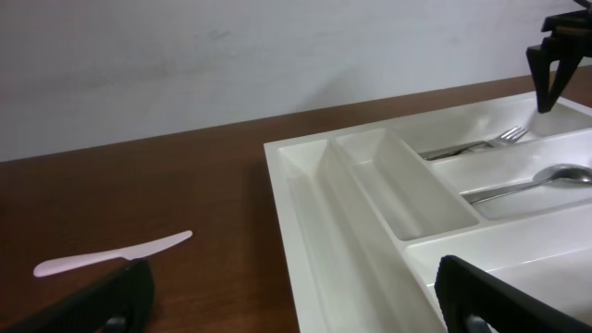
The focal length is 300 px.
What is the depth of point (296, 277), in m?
0.23
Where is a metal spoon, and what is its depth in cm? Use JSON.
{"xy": [574, 174], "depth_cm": 34.6}
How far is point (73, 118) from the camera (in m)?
0.58
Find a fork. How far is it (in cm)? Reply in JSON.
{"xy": [516, 132], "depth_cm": 45.4}
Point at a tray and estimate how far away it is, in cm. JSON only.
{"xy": [376, 215], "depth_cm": 27.8}
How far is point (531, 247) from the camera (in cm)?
26.9
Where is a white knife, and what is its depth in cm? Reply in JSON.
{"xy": [54, 266], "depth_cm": 33.7}
